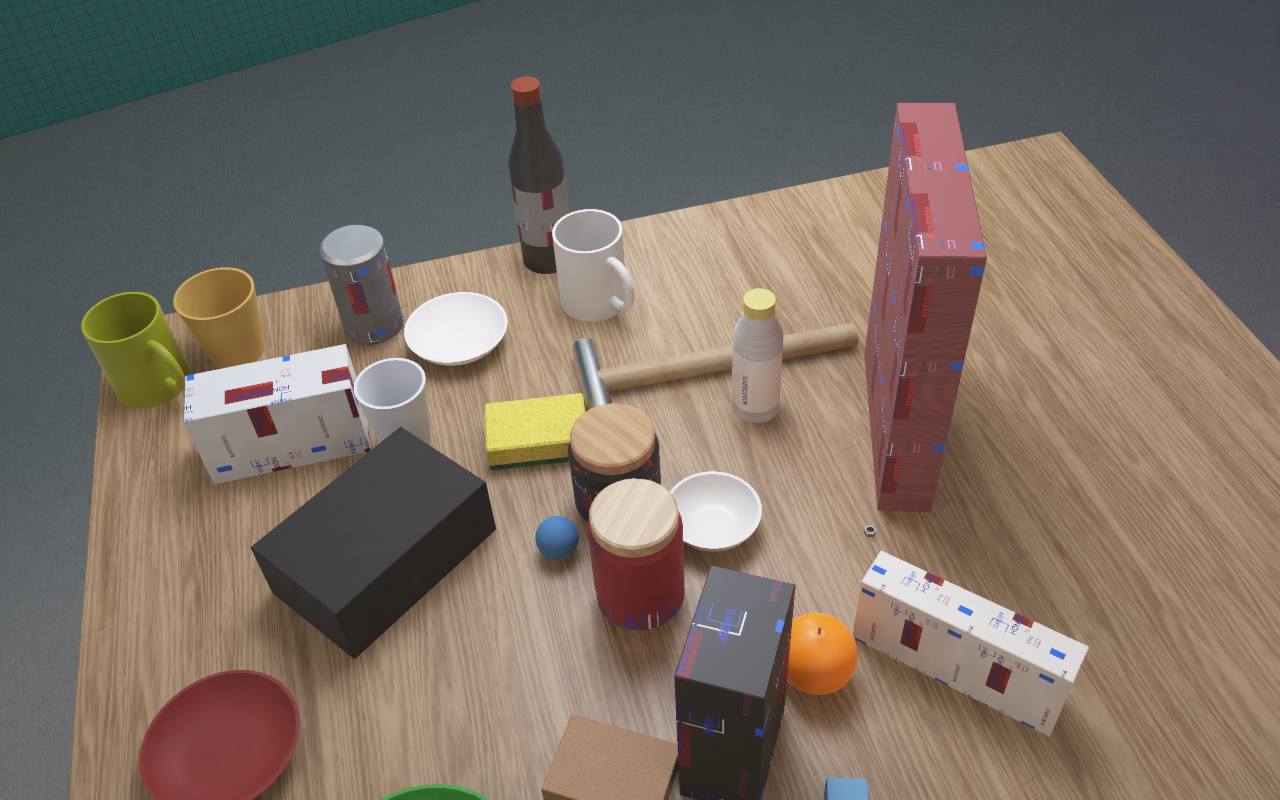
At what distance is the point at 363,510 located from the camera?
1.023m

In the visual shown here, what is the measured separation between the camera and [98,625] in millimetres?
1038

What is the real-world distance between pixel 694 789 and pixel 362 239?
657mm

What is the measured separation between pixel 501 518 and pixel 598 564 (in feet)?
0.575

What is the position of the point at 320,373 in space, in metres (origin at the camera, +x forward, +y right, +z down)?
(1.115, -0.308, -0.026)

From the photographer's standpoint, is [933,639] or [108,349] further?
[108,349]

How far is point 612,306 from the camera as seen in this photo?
1280 millimetres

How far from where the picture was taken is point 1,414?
2362 mm

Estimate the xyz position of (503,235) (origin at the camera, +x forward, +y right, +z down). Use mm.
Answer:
(2692, -318, -383)

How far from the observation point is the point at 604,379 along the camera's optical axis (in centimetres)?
119.0

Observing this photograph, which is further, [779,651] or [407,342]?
[407,342]

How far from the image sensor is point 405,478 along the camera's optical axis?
1.047 metres

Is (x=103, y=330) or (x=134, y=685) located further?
(x=103, y=330)

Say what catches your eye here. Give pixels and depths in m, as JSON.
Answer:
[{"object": "hammer", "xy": [689, 363], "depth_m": 1.201}, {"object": "ball", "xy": [557, 537], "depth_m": 1.037}]

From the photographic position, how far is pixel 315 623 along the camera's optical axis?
3.326ft

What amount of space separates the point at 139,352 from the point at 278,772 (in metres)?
0.488

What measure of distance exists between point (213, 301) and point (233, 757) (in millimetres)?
530

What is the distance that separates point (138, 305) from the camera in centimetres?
121.9
